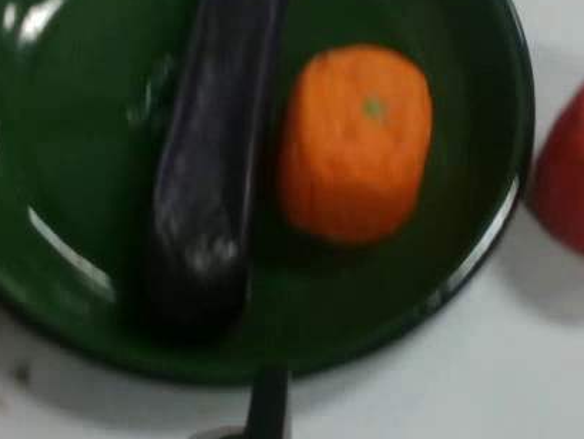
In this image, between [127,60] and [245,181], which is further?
[127,60]

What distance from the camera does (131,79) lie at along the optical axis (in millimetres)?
333

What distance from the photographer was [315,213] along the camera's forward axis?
0.29m

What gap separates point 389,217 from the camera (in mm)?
294

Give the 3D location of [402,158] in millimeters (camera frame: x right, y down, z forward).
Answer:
(36, -20, 281)

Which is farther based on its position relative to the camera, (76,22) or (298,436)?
(76,22)

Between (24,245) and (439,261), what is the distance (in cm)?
14.2

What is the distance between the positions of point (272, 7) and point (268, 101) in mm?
36

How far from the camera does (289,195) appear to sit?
0.29 m

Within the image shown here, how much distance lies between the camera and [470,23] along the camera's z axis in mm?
334

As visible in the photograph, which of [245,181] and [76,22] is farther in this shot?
[76,22]

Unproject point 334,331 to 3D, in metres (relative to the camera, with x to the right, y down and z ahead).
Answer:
(0.014, 0.038, 0.293)

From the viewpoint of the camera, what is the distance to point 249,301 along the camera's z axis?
0.30 meters

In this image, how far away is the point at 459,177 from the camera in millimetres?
324

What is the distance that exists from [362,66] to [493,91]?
0.202 feet

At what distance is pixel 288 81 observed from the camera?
0.34m

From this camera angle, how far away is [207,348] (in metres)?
0.28

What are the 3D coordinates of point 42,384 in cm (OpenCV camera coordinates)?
(-8.4, 5.5, 29.5)

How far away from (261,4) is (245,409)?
0.475ft

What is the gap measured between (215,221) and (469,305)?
0.335 feet

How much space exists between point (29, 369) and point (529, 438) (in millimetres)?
175
